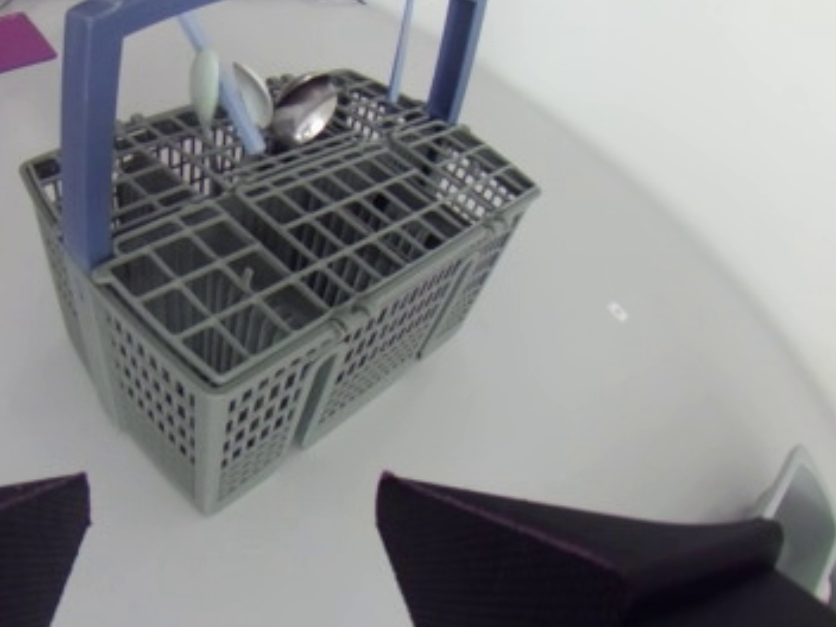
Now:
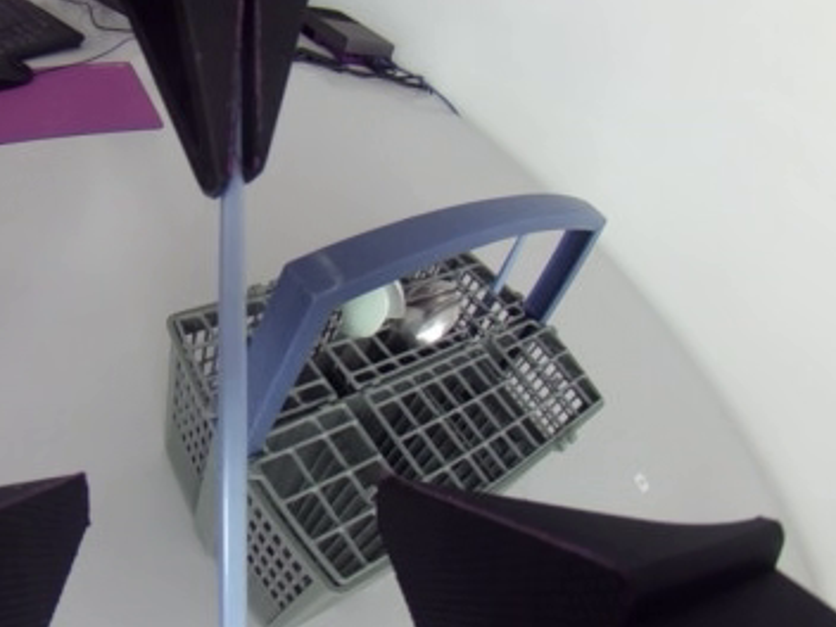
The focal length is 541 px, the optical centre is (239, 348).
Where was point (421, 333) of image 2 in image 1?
[300, 132]
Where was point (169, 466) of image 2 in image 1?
[74, 351]
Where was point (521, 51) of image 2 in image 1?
out of view
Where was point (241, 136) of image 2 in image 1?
moved
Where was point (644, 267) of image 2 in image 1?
[581, 112]
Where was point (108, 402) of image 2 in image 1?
[7, 302]
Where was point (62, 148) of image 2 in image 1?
out of view
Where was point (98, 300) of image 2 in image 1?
out of view
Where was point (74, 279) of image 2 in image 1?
out of view
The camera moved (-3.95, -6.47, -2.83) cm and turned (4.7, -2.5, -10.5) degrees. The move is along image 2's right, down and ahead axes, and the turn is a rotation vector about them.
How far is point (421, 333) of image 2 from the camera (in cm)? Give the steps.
Same point in image 1: (300, 132)
Lens distortion: too large to triangulate
Estimated depth ≈ 26.0 cm
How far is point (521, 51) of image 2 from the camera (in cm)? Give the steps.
Same point in image 1: out of view, so can't triangulate
Estimated depth ≈ 70.0 cm
